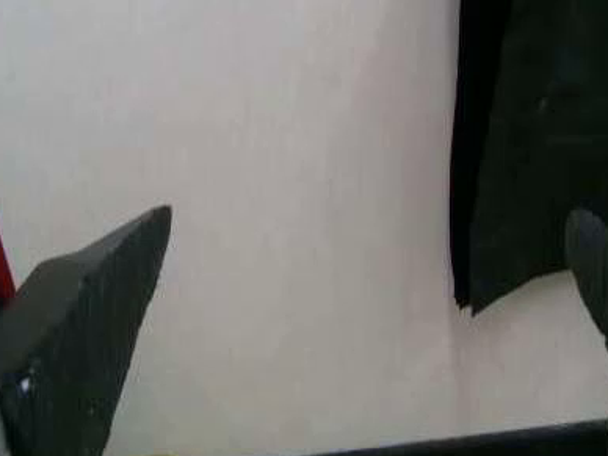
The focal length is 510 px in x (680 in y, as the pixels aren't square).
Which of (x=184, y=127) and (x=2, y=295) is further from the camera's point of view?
(x=2, y=295)

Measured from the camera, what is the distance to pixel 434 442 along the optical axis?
0.594m

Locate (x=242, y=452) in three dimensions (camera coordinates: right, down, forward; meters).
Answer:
(-0.070, 0.199, 0.600)

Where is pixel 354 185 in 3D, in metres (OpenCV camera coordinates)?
(0.053, -0.031, 0.498)

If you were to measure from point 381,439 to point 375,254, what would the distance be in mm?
182

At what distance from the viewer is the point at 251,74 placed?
1.535 feet

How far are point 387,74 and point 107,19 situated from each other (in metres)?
0.255

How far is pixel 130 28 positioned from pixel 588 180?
430 millimetres

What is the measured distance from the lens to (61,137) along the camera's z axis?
0.490 meters

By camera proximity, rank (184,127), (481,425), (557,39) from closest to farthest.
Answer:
(557,39), (184,127), (481,425)

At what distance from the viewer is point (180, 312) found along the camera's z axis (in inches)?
21.47

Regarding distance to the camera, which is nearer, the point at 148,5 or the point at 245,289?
the point at 148,5

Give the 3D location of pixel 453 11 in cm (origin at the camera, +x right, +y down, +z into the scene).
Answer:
(13.6, -14.5, 44.7)

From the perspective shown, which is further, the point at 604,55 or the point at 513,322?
the point at 513,322

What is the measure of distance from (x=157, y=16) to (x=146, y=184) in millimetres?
121

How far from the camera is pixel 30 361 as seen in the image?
0.255 feet

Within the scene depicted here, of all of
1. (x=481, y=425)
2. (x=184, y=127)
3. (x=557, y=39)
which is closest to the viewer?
(x=557, y=39)

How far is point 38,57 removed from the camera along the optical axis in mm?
467

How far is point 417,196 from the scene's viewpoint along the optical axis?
500 mm

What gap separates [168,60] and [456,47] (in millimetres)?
264

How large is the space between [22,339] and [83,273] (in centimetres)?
1.5

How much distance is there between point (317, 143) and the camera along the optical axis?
1.596 ft

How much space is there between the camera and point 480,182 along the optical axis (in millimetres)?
429
